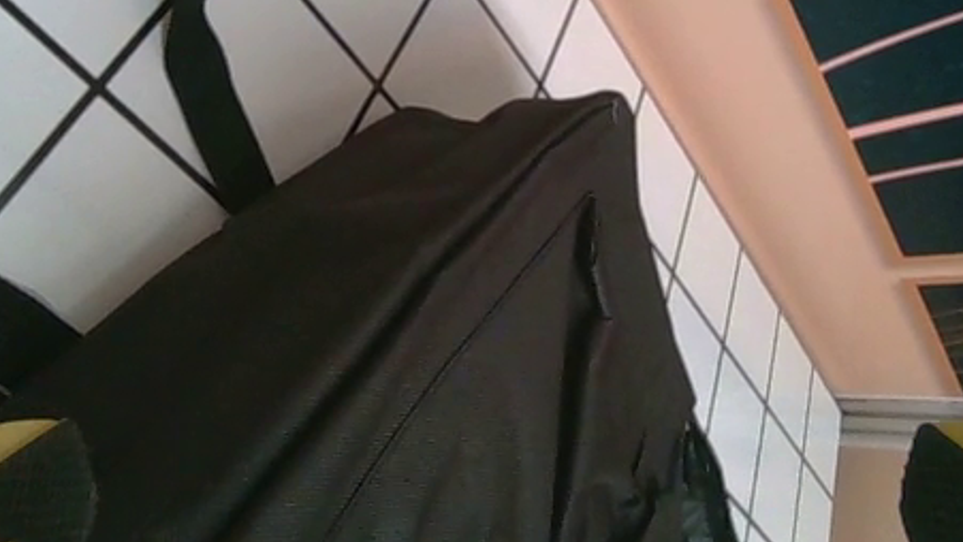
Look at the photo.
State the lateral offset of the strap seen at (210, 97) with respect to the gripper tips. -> Something like 10.9cm left.
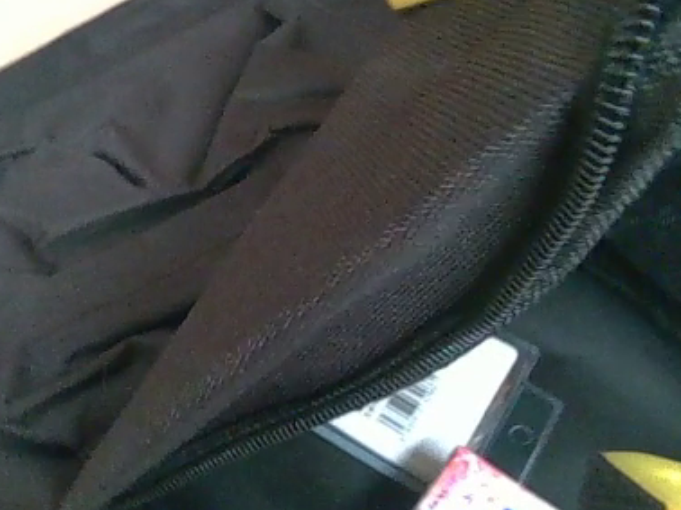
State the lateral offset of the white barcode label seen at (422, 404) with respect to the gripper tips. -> Something like 6.6cm right.
